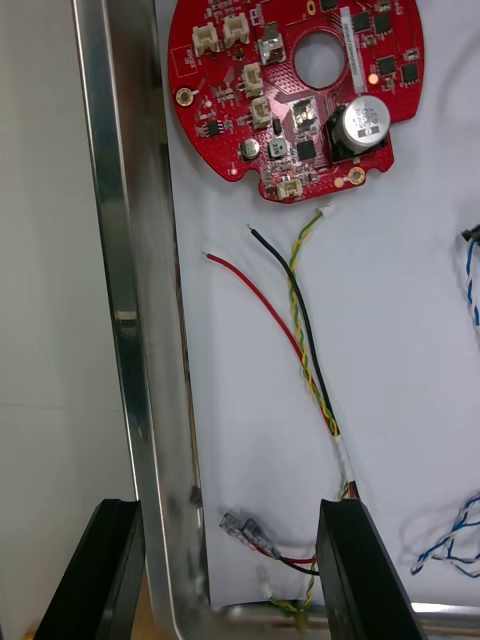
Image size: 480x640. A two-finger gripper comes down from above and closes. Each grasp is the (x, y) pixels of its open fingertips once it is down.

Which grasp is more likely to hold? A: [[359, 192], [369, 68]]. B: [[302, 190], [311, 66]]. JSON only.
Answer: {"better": "A", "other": "slips"}

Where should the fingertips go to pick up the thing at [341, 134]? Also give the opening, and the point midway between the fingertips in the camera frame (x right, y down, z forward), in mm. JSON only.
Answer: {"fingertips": [[319, 84], [386, 174]], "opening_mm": 39, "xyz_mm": [43, -67, 138]}

